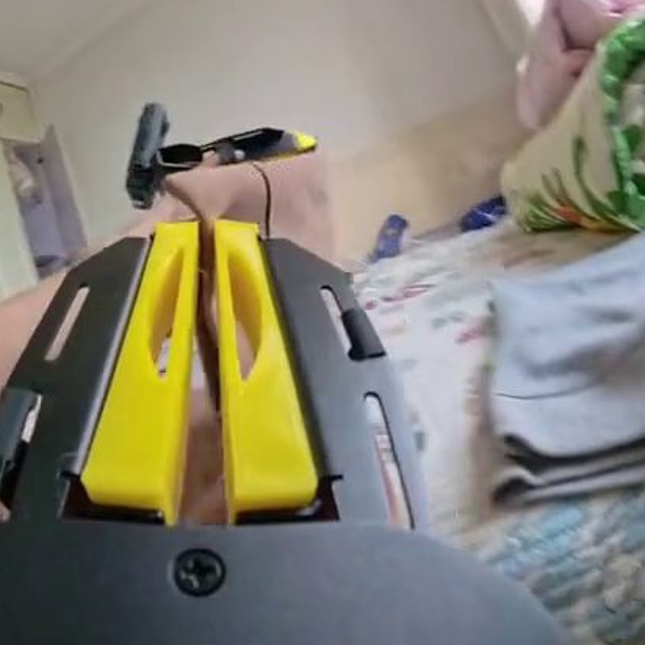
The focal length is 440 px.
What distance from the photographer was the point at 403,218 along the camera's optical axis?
2562 mm

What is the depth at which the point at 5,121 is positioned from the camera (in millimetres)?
2719

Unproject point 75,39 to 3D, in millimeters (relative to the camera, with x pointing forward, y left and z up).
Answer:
(2739, 1952, 2318)

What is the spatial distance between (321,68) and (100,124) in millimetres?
1821

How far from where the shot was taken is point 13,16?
214.5 cm

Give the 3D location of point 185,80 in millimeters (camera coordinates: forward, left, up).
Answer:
(2735, 924, 1723)

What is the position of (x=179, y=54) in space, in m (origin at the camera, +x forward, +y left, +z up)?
(2.693, 0.970, 1.942)

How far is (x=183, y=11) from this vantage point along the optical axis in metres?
2.61

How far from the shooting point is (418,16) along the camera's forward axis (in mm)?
2340

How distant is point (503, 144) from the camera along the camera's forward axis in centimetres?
239.1

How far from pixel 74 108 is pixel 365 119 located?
2.41 meters

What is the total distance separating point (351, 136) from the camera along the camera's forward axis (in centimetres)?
259.9

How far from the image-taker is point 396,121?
99.30 inches

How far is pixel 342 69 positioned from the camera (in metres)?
2.52
